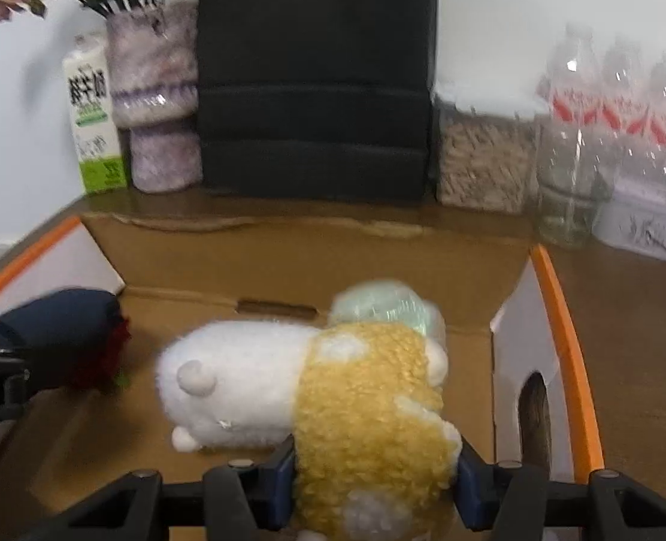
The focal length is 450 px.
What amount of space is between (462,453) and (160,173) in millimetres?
525

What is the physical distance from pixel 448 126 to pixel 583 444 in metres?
0.361

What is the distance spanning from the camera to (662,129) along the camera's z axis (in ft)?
1.294

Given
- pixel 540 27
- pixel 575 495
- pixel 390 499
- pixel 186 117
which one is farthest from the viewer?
pixel 186 117

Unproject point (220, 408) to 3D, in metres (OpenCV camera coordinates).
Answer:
(-0.040, 0.046, 0.145)

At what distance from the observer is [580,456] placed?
123 mm

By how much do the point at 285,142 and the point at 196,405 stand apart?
37.2cm

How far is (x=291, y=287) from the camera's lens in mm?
291

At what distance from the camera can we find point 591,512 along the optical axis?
66 millimetres

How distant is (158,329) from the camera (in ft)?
0.964

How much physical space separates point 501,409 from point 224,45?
44.1 centimetres

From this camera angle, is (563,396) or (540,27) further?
(540,27)

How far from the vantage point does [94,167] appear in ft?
1.843

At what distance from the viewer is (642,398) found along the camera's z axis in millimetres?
225

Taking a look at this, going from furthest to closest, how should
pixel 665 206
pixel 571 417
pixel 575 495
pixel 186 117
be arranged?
pixel 186 117, pixel 665 206, pixel 571 417, pixel 575 495

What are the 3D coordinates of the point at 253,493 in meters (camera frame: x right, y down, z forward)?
(-0.019, 0.050, 0.092)

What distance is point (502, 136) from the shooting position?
0.410 meters

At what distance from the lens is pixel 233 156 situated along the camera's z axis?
491 millimetres

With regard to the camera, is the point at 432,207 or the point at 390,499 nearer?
the point at 390,499

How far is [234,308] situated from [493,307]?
0.176 metres

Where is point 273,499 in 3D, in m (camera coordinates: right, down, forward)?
(-0.015, 0.051, 0.091)

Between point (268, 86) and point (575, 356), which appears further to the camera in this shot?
point (268, 86)

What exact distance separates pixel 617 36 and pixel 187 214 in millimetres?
537
